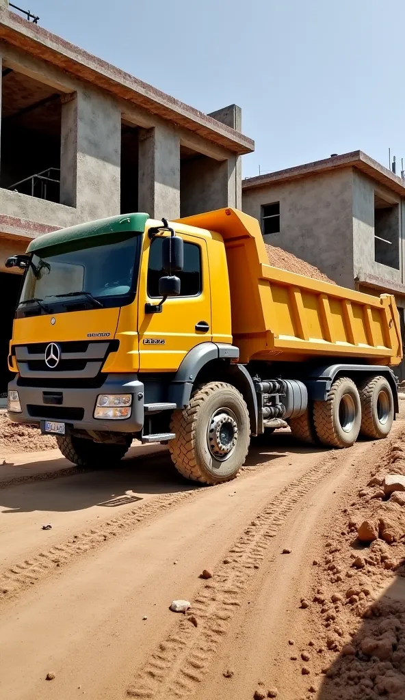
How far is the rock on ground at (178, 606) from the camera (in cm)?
309.8
